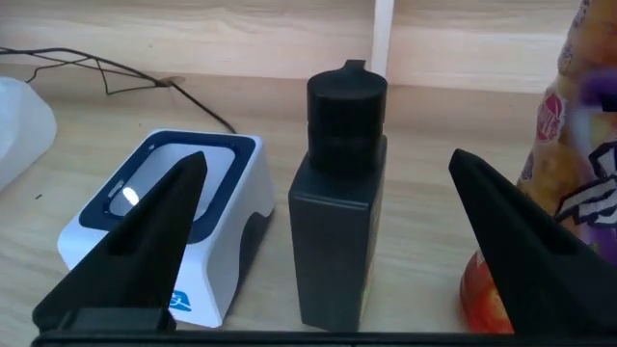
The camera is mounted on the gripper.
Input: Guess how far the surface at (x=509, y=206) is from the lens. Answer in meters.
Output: 0.092 m.
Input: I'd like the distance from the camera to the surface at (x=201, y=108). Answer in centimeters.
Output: 43.6 cm.
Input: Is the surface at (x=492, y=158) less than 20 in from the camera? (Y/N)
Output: Y.
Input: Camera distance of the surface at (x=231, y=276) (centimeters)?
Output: 19.2 cm.
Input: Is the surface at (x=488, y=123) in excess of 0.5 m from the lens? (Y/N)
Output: N.
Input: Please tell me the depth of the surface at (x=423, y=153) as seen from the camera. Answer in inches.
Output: 12.8 in.
